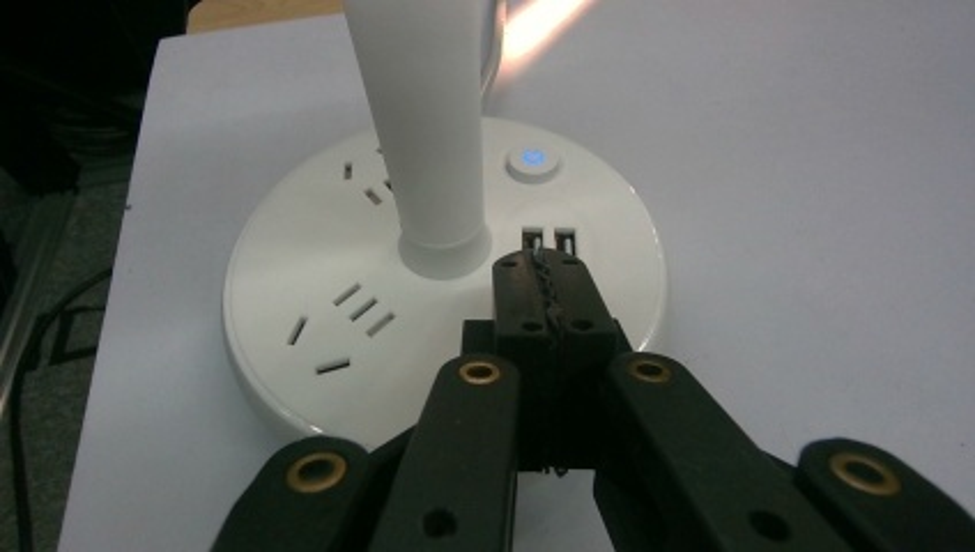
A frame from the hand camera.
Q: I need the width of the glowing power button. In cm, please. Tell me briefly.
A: Close to 1.6 centimeters.
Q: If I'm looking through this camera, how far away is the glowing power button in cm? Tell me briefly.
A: About 14.8 centimeters from the camera.
